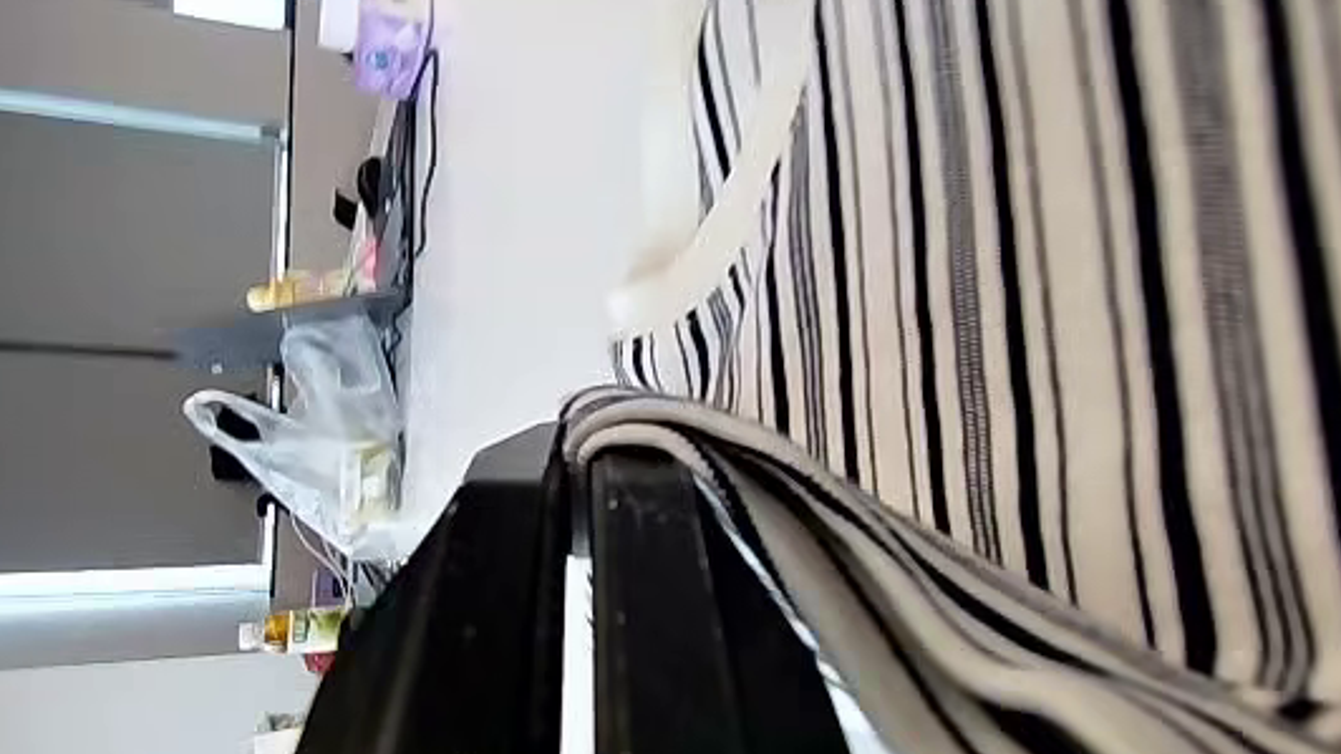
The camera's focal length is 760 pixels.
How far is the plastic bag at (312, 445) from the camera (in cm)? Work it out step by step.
True size ≈ 17.6 cm
Opposite edges: (272, 492), (384, 363)
Size in pixels = √((384 − 272)² + (492 − 363)²) = 171 px
Distance = focal length × true size ÷ size in pixels = 760 × 17.6 ÷ 171 = 78.2 cm
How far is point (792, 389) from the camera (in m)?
0.154
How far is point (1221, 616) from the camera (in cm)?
8.7
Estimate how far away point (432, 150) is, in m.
0.688
